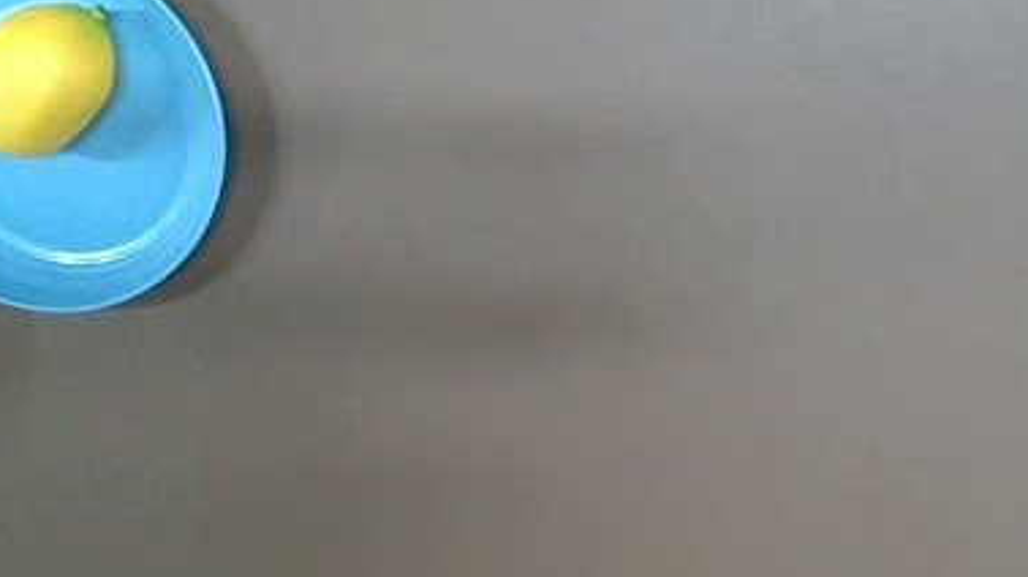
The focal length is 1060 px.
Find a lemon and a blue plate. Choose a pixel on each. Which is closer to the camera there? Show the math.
Lemon: pixel (28, 88), depth: about 50.0 cm
Blue plate: pixel (77, 227), depth: about 57.9 cm
Depths: 50.0 < 57.9
Closer: lemon
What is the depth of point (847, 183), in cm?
58.3
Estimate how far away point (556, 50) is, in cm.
57.0
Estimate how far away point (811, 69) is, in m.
0.570
